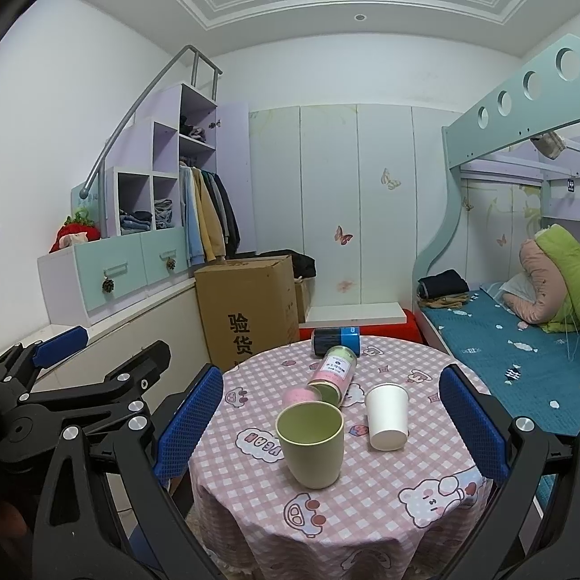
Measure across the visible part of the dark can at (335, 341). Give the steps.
Real span ≈ 11.0 cm
Opposite edges: (312, 342), (359, 341)
Span in pixels = √((359 − 312)² + (342 − 341)²) = 47 px
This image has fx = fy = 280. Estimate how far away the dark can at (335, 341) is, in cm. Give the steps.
Depth = focal length × real span / span in pixels = 280 × 11.0 / 47 = 65.5 cm
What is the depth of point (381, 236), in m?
1.860
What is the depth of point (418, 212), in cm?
179.6
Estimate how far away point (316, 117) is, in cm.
165.6
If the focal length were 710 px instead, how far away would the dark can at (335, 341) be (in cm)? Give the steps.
Depth = focal length × real span / span in pixels = 710 × 11.0 / 47 = 166.2 cm
